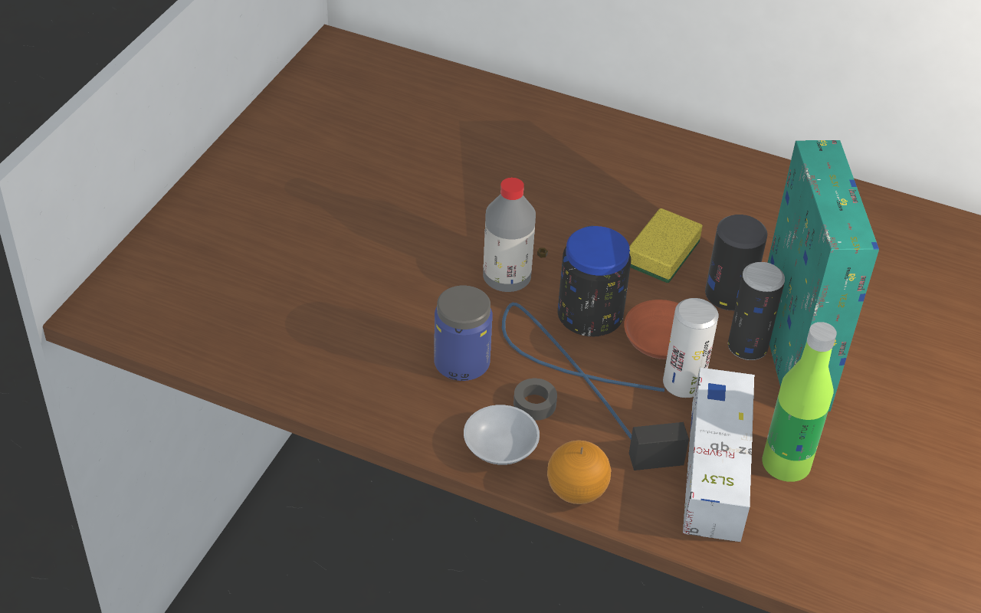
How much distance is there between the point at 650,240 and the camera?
6.707 ft

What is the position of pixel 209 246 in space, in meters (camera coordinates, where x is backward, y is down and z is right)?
(-2.052, -0.084, -0.390)

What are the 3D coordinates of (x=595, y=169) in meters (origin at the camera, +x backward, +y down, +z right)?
(-2.200, -0.204, 0.156)

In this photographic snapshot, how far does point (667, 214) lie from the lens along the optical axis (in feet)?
6.835

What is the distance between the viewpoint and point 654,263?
2.022 meters

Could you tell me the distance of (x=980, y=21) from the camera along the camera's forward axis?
1984 millimetres

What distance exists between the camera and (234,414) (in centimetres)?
259.9

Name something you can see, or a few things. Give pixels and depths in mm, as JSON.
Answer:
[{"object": "can", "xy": [733, 257], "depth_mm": 1927}]

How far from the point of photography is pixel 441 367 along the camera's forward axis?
1881mm

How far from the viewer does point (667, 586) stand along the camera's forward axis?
2.662m

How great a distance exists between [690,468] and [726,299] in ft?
1.030

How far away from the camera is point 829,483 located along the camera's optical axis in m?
1.793

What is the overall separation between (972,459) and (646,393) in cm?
40.9

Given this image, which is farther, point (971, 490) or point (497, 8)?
point (497, 8)

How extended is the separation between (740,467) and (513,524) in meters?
1.081

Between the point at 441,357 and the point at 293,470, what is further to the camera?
the point at 293,470

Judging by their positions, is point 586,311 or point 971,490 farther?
point 586,311

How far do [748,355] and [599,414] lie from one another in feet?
0.722
